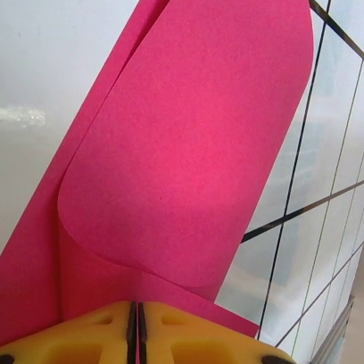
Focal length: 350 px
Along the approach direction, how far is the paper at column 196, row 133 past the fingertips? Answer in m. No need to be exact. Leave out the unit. 0.03
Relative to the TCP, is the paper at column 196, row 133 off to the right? Yes
